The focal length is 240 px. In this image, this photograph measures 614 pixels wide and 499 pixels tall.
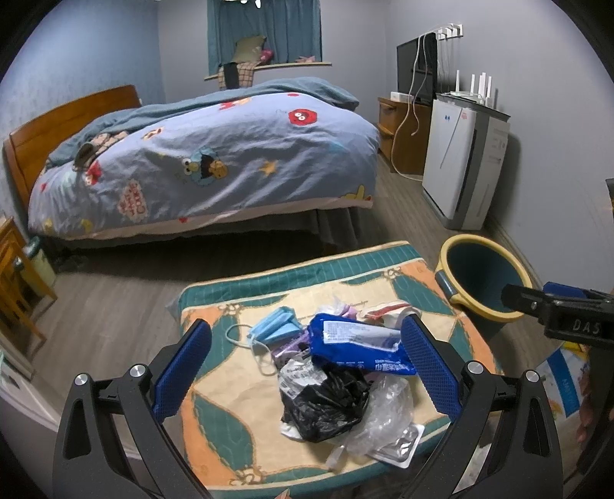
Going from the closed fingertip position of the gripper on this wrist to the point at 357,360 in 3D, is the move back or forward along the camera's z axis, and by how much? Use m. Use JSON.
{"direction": "forward", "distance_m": 0.113}

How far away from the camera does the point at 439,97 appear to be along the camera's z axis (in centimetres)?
83.0

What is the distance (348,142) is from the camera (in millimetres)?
522

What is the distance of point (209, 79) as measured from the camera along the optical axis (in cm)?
229.9

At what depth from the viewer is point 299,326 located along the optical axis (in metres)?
0.372

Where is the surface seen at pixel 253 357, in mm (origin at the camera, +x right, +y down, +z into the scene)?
(-86, 165, 341)

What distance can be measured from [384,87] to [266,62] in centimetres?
164.8

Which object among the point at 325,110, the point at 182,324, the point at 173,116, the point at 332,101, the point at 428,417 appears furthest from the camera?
the point at 173,116

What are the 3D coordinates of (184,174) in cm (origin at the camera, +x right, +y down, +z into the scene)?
(-37.0, -23.9, 61.6)

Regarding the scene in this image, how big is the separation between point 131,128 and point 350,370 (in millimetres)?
1284

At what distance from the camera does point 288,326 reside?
14.32 inches

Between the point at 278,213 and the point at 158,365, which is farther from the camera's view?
the point at 278,213

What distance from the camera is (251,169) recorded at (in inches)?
23.27

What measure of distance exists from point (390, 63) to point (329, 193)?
283.2 cm

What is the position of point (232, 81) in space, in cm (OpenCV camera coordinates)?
(-92.9, -214.3, 226.3)

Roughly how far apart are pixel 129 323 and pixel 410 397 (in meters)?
0.855

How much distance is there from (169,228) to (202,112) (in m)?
0.430

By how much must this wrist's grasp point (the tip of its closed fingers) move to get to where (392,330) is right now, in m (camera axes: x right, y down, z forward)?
(0.112, 0.066, 0.154)

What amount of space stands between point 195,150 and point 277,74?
8.614ft

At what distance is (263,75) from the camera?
7.671 feet

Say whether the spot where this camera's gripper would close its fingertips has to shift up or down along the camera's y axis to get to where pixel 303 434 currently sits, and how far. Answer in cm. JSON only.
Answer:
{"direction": "down", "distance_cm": 16.5}

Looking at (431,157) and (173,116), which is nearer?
(173,116)

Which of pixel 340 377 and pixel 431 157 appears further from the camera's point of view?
pixel 431 157

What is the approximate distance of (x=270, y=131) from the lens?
1.835 feet

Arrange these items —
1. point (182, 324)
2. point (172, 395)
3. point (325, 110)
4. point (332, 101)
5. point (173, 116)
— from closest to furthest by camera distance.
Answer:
point (172, 395)
point (182, 324)
point (325, 110)
point (332, 101)
point (173, 116)

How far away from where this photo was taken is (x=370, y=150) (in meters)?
0.535

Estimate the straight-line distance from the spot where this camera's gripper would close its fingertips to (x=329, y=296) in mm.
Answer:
310
